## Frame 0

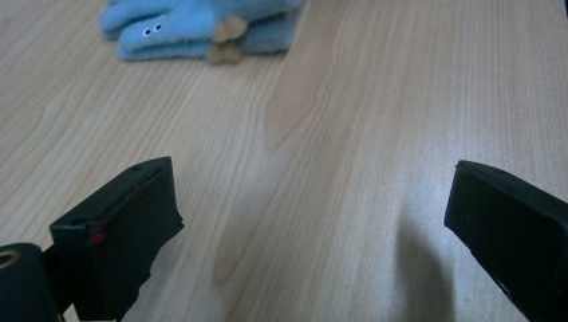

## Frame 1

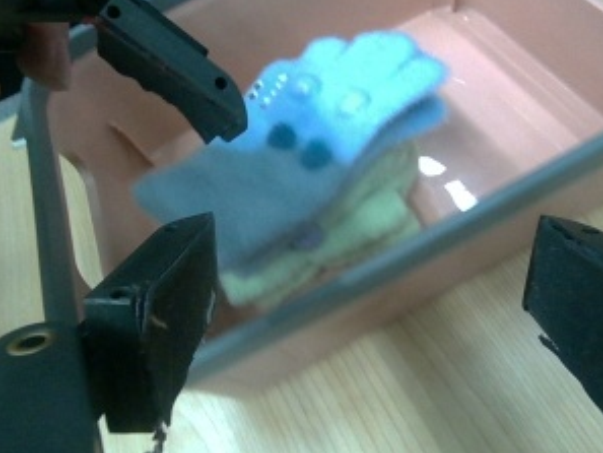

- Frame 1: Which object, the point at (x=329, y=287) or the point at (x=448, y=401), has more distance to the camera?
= point at (x=448, y=401)
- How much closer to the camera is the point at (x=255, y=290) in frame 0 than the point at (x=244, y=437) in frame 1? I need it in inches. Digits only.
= 3.8
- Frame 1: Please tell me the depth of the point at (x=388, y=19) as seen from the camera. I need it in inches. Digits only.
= 11.3
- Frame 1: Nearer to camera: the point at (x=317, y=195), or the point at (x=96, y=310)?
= point at (x=96, y=310)
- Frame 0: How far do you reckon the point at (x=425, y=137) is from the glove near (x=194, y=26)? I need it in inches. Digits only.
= 5.0
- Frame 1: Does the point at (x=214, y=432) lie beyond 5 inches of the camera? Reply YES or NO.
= YES
